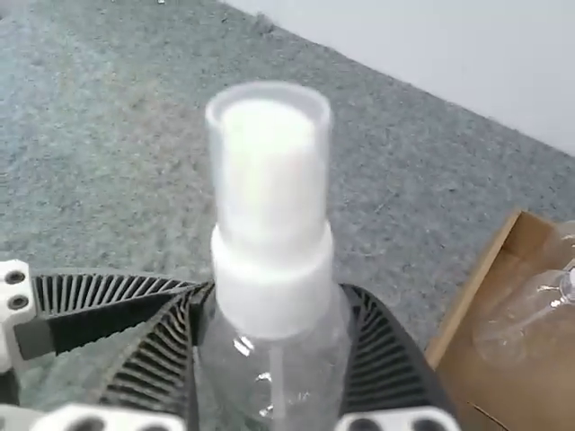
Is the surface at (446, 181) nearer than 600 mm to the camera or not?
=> yes
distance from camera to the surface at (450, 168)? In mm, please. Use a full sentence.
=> The camera is separated from the surface at (450, 168) by 423 mm.
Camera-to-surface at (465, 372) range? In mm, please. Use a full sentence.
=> The estimated depth of the surface at (465, 372) from the camera is 317 mm.
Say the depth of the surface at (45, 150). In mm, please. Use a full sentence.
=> From where the picture was taken, the surface at (45, 150) is about 408 mm away.
